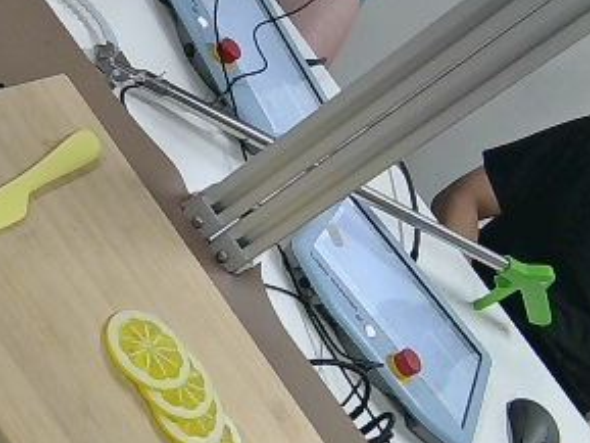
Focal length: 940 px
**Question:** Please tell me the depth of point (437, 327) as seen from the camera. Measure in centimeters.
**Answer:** Point (437, 327) has a depth from the camera of 114.9cm.

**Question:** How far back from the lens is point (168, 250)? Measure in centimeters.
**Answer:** The distance between the lens and point (168, 250) is 65.3cm.

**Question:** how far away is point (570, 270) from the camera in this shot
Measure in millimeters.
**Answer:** Point (570, 270) appears at a camera distance of 1666mm.

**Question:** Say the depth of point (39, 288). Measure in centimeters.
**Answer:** Looking through the camera, point (39, 288) is about 53.7cm away.

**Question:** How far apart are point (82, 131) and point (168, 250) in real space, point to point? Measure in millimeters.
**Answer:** Point (82, 131) and point (168, 250) are 101mm apart.

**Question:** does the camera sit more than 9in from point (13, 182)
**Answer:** Yes

